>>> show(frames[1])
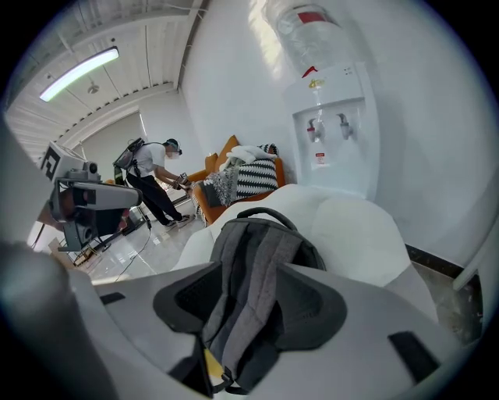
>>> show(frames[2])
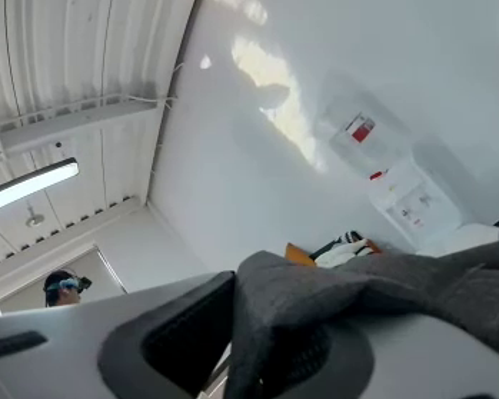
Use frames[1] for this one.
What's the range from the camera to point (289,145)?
75.2 centimetres.
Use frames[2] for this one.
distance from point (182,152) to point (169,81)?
79.0 centimetres.
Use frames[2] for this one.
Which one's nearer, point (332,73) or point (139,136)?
Point (332,73).
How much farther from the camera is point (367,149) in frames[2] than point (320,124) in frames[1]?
66.0 centimetres.
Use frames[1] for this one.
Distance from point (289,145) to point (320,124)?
49.3 centimetres.
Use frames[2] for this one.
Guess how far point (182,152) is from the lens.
233.6 centimetres.
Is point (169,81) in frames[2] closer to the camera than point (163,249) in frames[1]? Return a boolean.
False
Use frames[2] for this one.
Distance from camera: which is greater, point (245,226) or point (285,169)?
Point (245,226).
